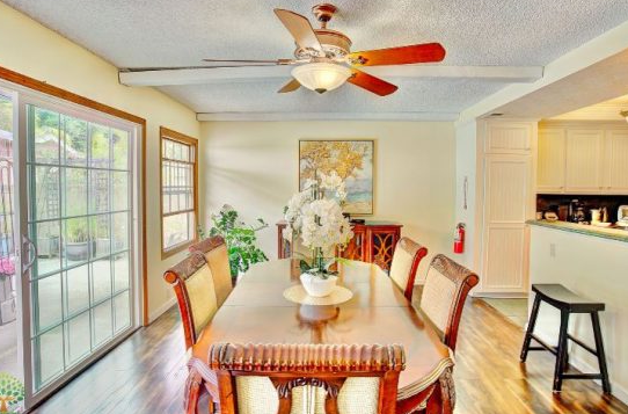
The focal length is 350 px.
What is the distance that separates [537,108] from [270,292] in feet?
11.1

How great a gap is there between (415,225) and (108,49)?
399cm

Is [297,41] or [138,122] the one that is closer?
[297,41]

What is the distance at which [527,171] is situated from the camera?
4284 mm

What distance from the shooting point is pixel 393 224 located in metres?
4.51

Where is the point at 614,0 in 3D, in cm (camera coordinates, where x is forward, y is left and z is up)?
(184, -158, 108)

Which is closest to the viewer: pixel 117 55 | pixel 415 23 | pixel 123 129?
pixel 415 23

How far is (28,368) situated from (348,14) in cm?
283

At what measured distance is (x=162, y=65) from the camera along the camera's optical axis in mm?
2844

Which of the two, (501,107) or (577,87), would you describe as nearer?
(577,87)

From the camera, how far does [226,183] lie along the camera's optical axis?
493 cm

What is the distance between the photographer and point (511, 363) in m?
2.76

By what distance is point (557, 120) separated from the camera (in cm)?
444

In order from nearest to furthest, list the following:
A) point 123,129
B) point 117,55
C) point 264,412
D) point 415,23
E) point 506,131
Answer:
point 264,412, point 415,23, point 117,55, point 123,129, point 506,131

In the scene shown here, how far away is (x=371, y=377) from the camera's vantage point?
75 cm

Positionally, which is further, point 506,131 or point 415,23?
point 506,131

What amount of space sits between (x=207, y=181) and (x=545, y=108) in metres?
4.13

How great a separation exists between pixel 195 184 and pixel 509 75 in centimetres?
381

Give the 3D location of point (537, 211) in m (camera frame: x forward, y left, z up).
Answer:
(4.80, -3.03, -0.06)

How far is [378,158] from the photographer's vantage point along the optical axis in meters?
4.86

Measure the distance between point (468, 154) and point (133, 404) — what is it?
4261 mm

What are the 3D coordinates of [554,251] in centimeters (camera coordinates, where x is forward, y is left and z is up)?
(300, -204, -37)

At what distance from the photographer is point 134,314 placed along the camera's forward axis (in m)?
3.36
